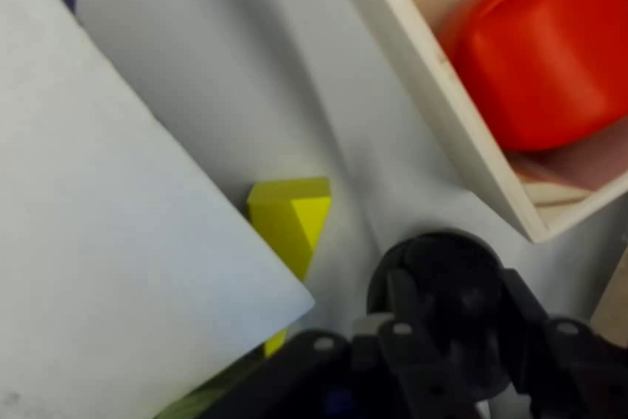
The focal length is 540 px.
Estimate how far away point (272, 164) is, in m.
0.184
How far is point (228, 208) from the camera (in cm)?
14.0
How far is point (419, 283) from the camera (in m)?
0.163
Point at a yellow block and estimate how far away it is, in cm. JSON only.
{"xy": [287, 203], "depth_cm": 16.3}
